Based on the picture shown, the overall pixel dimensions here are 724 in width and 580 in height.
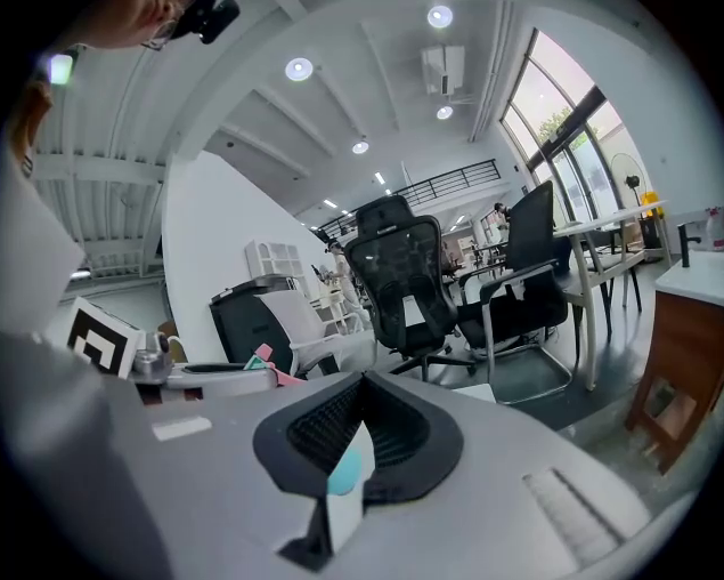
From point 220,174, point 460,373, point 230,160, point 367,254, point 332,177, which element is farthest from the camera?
point 332,177

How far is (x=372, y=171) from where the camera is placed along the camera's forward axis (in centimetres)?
530.0

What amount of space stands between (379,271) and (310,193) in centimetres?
651.3

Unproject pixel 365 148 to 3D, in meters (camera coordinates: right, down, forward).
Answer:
(0.092, -4.213, 4.285)

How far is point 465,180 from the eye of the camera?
4236mm

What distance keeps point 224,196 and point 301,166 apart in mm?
4257

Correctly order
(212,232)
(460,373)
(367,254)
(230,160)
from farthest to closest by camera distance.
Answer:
(230,160) → (212,232) → (460,373) → (367,254)

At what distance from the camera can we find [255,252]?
2.274 m

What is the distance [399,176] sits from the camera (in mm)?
5232

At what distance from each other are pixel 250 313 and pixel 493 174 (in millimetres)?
6424

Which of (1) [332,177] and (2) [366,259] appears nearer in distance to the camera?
(2) [366,259]

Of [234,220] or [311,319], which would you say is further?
[234,220]

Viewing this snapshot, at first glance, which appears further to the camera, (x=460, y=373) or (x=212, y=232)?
(x=212, y=232)

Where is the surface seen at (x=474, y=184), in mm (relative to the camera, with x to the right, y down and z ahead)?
(3365, -3145, 4091)

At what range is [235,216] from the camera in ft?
7.370

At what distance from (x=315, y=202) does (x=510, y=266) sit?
22.539 ft

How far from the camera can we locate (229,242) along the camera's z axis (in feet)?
6.812

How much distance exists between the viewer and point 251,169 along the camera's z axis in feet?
15.096

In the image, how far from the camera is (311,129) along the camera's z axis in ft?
13.544

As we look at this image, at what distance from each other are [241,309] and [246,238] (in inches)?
75.93

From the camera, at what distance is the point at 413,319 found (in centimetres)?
85.6

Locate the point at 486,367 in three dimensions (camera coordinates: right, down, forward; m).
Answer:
(0.823, 0.515, 0.941)

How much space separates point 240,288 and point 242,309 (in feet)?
0.495
